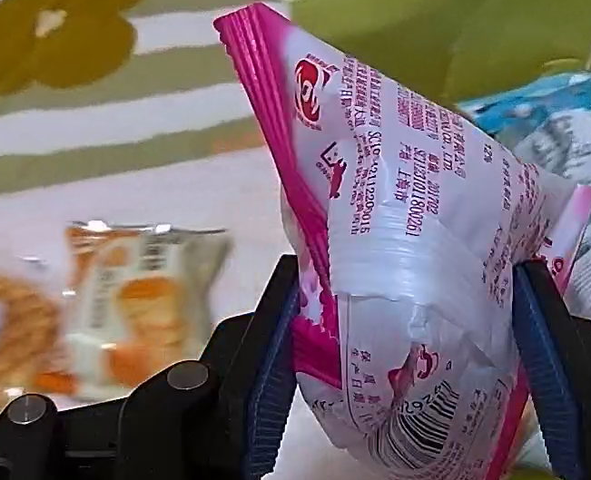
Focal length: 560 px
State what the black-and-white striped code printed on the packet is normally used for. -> Scanning to identify the product
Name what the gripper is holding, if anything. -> A pink and white packet
Figure out whether pixel <206, 444> or the pink-and-white snack packet at <406, 248> is nearer the camera. -> pixel <206, 444>
Is distance camera to pixel <403, 199> smaller than 20 cm? Answer yes or no. -> yes
please estimate depth for pixel <536, 309>
Use cm. Leave out the unit. -> 9.6
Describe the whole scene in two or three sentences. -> A black gripper holds a pink and white plastic packet covered in printed text, with a barcode near the bottom. Other wrapped packets lie on a surface with green and white stripes and a flower pattern, including an orange and white one on the left and a blue one on the right.
Estimate the true distance between pixel <536, 309> and pixel <223, 284>. Use cm. Leave out the unit. -> 28.5
